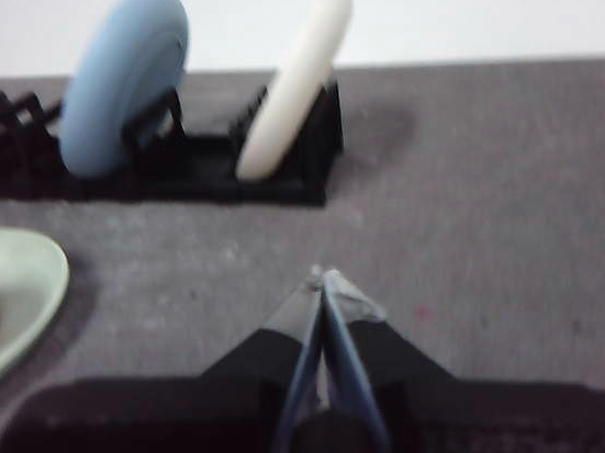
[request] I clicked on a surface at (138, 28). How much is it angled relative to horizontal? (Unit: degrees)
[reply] approx. 81 deg
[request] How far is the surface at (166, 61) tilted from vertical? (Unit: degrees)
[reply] approx. 31 deg
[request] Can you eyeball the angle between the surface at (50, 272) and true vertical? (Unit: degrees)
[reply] approx. 41 deg
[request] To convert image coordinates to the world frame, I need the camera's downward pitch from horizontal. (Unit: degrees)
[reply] approx. 35 deg
